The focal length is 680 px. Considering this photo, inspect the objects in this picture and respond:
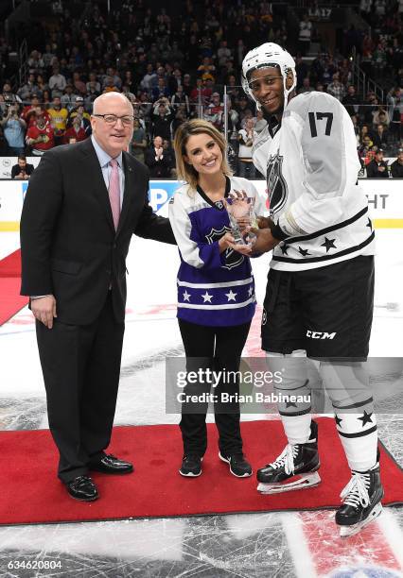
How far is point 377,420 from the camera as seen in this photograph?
3496mm

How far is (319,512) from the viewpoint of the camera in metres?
2.60

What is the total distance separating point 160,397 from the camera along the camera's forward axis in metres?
3.84

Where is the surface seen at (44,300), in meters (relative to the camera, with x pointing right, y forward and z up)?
(-0.61, 2.65, -0.05)

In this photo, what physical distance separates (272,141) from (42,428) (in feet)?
6.21

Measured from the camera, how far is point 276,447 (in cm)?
317

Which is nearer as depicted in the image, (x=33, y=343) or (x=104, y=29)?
(x=33, y=343)

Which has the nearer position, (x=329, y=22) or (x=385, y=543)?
(x=385, y=543)

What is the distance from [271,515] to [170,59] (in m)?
14.8

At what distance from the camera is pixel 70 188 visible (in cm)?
263

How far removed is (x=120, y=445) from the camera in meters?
3.23

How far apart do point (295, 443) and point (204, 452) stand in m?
0.43

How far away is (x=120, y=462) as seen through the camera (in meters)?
2.98

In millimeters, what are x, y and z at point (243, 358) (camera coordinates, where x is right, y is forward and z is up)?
(277, 4469, -458)

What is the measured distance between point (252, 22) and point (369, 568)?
56.7 ft

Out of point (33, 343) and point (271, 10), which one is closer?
point (33, 343)

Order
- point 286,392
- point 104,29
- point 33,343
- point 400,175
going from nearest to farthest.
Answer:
point 286,392 → point 33,343 → point 400,175 → point 104,29

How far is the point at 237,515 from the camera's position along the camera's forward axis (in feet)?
8.50

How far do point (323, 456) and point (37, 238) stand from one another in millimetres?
1586

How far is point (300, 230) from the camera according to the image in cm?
236

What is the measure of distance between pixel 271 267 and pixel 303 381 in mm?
473

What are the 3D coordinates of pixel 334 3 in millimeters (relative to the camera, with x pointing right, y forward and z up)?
(4009, 20469, 8631)

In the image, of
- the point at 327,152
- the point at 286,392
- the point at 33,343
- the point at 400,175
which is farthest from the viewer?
the point at 400,175
